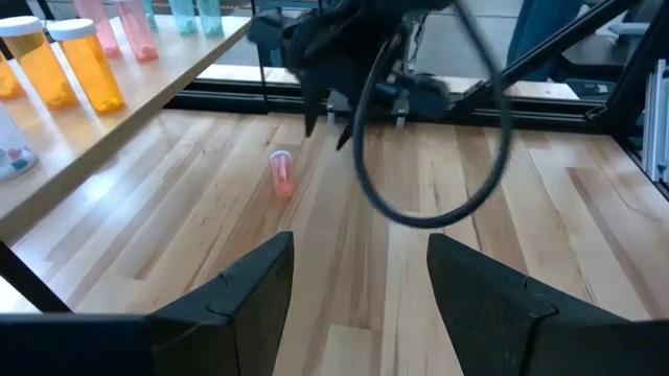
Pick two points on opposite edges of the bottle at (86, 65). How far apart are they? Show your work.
True size ≈ 2.4 cm
Opposite edges: (74, 73), (104, 55)
Size in the image = √((104 − 74)² + (73 − 55)²) = 35 px
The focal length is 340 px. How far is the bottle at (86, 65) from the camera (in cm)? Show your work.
Depth = focal length × true size ÷ size in the image = 340 × 2.4 ÷ 35 = 23.3 cm
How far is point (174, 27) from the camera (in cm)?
43.8
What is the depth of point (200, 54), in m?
0.362
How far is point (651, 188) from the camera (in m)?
0.416
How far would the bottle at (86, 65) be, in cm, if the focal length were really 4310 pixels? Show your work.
Depth = focal length × true size ÷ size in the image = 4310 × 2.4 ÷ 35 = 295.5 cm
